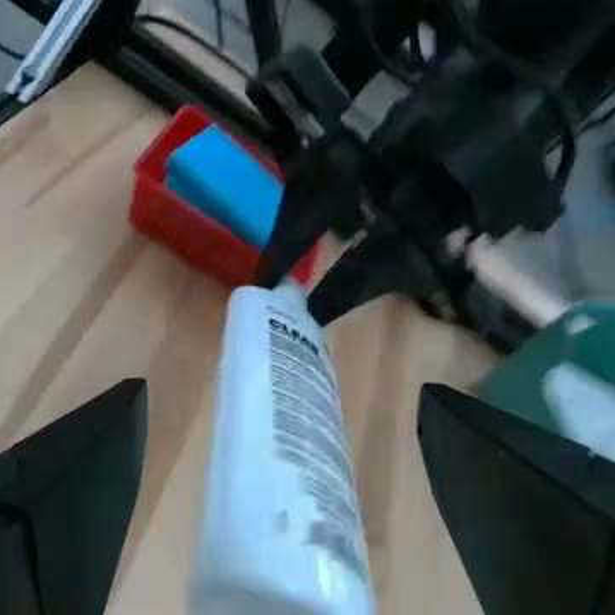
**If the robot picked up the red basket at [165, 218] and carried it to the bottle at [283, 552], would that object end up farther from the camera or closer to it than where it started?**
closer

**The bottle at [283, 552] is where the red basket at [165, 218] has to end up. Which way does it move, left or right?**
right

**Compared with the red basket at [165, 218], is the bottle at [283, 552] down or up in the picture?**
down

